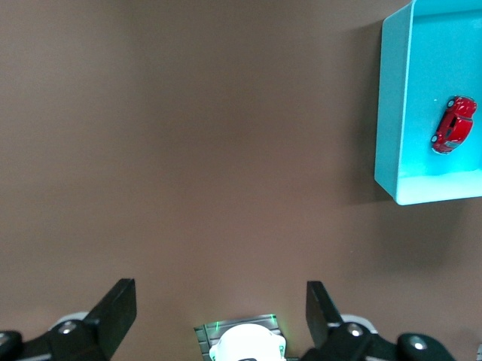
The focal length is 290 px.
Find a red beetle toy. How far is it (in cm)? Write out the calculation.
Position in the image: (456, 124)
Edges: (442, 153), (467, 97)
Size in pixels = sqrt((467 - 442)^2 + (153 - 97)^2) = 61 px
Actual size ≈ 10.8 cm
Depth = focal length * actual size / size in pixels = 290 * 10.8 / 61 = 51.3 cm
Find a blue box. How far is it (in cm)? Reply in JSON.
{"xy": [431, 64], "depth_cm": 52.7}
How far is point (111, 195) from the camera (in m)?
0.58
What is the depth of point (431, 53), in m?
0.52
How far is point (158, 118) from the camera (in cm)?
53.5
